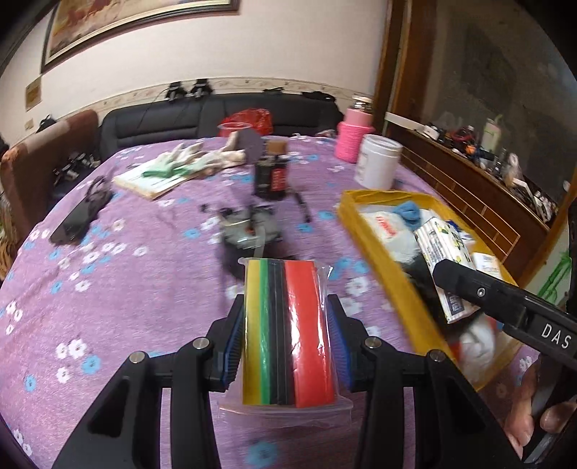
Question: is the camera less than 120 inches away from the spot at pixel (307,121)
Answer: Yes.

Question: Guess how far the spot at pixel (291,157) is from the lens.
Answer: ~53.0 centimeters.

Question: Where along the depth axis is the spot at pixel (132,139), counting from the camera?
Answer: ~111.0 centimeters.

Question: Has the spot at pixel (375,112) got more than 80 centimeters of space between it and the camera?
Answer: Yes.

